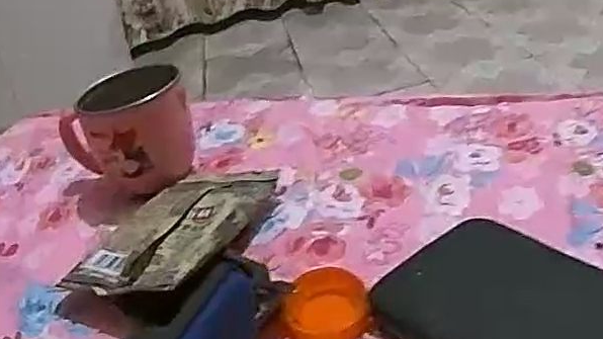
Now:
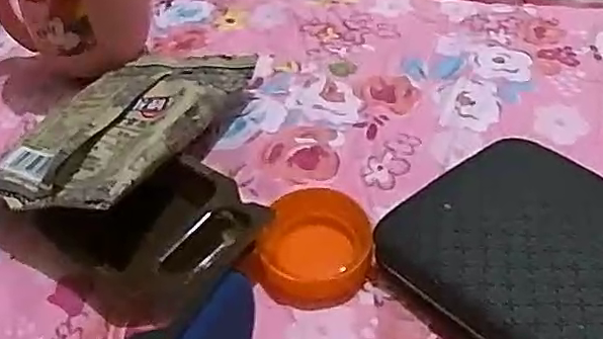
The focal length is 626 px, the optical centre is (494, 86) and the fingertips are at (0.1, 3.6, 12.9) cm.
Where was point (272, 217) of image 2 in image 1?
[293, 289]
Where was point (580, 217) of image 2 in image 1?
[522, 274]
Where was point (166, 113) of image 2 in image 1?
[212, 219]
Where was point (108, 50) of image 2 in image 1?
[162, 171]
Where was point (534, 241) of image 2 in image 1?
[485, 294]
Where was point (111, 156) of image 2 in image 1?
[173, 253]
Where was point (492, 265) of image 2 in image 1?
[451, 314]
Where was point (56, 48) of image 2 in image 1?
[119, 171]
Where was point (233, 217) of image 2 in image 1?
[266, 292]
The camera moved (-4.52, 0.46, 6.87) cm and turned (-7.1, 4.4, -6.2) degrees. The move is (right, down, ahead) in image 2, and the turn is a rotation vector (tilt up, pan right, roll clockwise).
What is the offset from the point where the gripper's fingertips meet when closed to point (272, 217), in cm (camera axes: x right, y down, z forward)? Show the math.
Same point in image 1: (293, 289)
Lens distortion: too large to triangulate
Estimated depth ≈ 19.3 cm
Right of the camera ≈ -7.3 cm
Down from the camera ≈ 4.3 cm
Offset = (right, down, depth) - fingertips = (-7.3, 4.3, 19.3) - (0.1, 3.6, 12.9) = (-7.4, 0.7, 6.4) cm
Between the fingers? no
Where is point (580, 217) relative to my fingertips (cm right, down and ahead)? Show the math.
Same point in image 1: (522, 274)
Lens distortion: small
Corrected for the turn = (522, 274) rotated by (7.1, -4.4, 6.2) degrees = (458, 192)
Disparity in x = 458 - 580 = -122 px
Pixels from centre = 458 - 494 = -36 px
Depth = (focal length · move right - pixels from centre · move ahead) / disparity = (626 · (-4.52) - (-36) · 6.87) / (-122) = (-2829.52 - (-247.32)) / (-122) = -2582.2 / (-122) = 21.2 cm
Right of the camera = (x - centre x) · depth / focal length = (580 - 494) · 21.2 / 626 = 2.9 cm
Down from the camera = (y - centre y) · depth / focal length = (217 - 86) · 21.2 / 626 = 4.4 cm
Offset = (right, down, depth) - fingertips = (2.9, 4.4, 21.2) - (0.1, 3.6, 12.9) = (2.8, 0.8, 8.3) cm
Between the fingers? no
